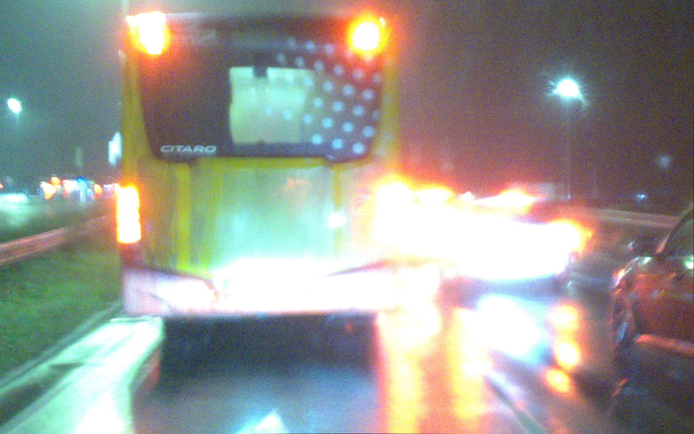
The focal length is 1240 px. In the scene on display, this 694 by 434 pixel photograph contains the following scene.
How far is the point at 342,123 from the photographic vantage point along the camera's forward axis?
10744mm

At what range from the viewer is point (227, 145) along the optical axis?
10.7m

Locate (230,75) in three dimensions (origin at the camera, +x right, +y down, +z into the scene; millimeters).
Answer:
(-984, -1173, 10700)

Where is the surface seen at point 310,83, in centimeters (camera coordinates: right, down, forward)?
(-29, -111, 1073)

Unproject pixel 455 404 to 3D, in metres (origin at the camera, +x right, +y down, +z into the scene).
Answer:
(0.79, 1.37, 8.91)

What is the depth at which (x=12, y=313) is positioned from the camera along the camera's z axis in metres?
13.6

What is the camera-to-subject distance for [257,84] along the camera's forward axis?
35.1 ft

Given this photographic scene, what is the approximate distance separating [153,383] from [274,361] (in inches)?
53.6

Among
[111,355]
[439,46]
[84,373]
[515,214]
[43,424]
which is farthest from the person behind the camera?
[439,46]

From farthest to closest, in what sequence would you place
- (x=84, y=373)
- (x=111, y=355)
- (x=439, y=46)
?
1. (x=439, y=46)
2. (x=111, y=355)
3. (x=84, y=373)

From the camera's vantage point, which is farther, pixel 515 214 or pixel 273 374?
pixel 515 214

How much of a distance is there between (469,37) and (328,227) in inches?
1909

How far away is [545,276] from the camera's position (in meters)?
17.8

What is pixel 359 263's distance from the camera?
1077 centimetres

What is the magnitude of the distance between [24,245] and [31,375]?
679cm

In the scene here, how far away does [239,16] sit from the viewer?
10.7 metres

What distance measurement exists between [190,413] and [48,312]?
3846mm

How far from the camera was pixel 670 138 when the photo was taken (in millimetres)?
61681

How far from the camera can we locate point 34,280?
16.7 meters

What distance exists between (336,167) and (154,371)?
2.32 metres

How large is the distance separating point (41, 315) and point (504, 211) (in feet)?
23.9

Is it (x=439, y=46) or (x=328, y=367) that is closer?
(x=328, y=367)

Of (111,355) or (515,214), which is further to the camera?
(515,214)
